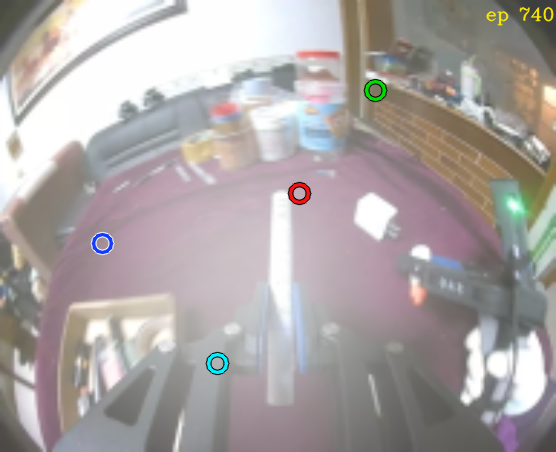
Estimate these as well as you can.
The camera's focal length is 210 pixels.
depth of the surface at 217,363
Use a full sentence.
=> In this image, the depth of the surface at 217,363 is roughly 0.059 m.
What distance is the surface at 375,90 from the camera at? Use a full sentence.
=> The camera sees the surface at 375,90 at a depth of 0.984 m.
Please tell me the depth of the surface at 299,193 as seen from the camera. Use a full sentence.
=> The depth of the surface at 299,193 is 0.342 m.
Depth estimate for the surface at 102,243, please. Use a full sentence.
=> The camera is separated from the surface at 102,243 by 0.311 m.
